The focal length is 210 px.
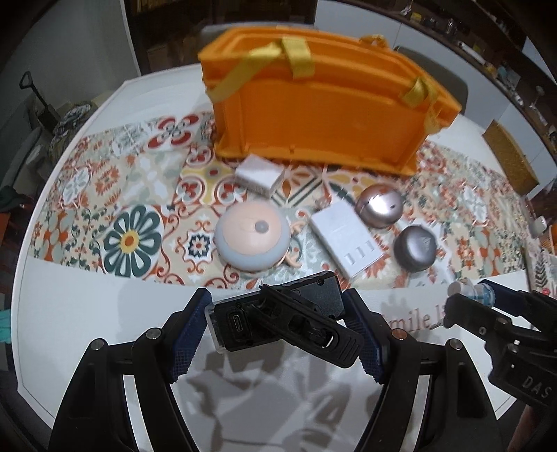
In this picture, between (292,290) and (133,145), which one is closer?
(292,290)

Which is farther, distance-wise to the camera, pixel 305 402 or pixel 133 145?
pixel 133 145

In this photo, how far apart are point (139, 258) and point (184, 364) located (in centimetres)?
17.5

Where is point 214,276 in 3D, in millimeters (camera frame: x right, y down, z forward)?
(-60, 39, 201)

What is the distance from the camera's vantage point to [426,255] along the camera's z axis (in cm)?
19.5

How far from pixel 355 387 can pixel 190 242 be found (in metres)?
0.226

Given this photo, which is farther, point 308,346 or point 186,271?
point 186,271

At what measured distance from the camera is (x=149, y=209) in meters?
0.228

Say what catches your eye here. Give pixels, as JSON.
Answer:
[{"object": "worktop", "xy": [87, 330]}]

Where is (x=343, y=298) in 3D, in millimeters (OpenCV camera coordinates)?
(37, 34, 109)

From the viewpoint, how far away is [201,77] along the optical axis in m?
0.387

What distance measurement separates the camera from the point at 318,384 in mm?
163

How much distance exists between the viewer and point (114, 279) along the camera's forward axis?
0.190 meters

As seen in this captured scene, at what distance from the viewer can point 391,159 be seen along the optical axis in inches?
10.04

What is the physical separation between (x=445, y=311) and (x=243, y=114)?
255 millimetres

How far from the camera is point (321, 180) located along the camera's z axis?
0.257 meters

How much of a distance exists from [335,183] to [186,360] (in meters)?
0.245

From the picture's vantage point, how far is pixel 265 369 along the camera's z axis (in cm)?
16.8
